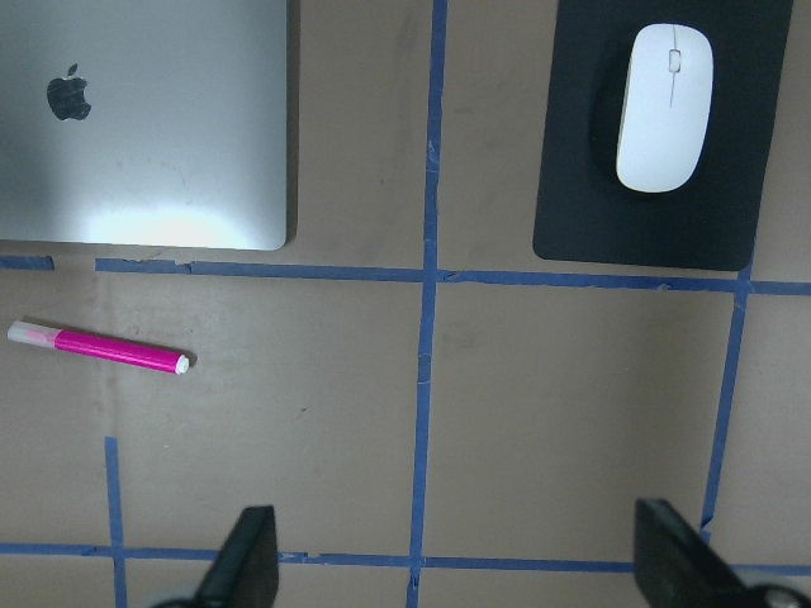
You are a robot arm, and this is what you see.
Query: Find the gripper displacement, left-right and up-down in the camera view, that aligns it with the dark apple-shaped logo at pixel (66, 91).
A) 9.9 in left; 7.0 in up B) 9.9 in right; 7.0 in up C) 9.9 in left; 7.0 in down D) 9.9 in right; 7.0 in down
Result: A) 9.9 in left; 7.0 in up
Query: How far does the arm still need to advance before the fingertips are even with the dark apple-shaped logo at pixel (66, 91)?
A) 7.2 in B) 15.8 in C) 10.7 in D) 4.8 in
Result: C) 10.7 in
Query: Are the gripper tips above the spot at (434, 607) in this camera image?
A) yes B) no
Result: A) yes
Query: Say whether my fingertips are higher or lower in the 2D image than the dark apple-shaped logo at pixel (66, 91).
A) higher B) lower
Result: B) lower
